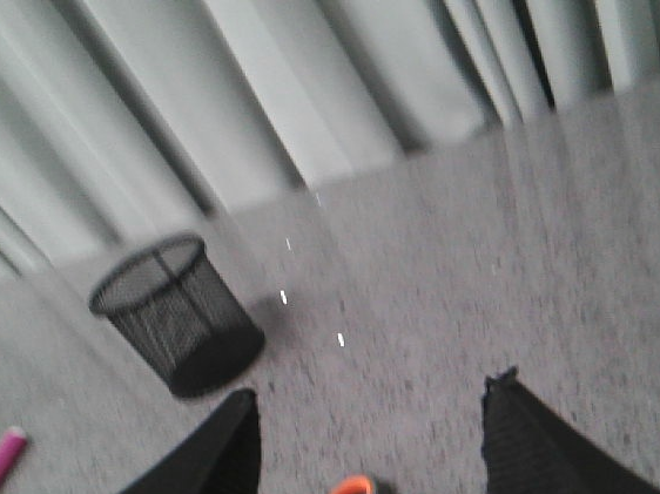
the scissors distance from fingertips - 18.0 centimeters.
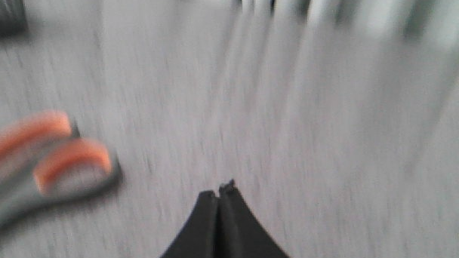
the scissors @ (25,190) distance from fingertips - 13.0 centimeters.
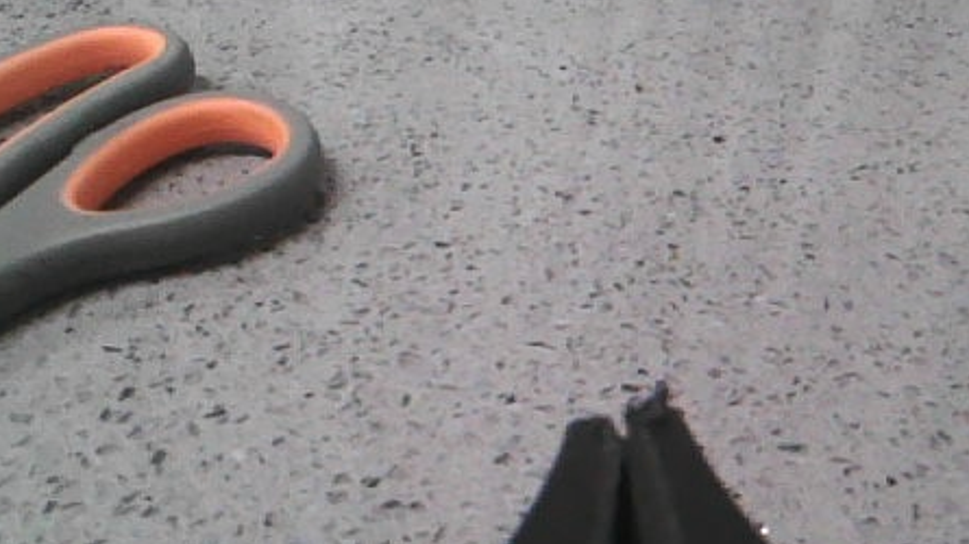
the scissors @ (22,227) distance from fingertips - 12.6 centimeters.
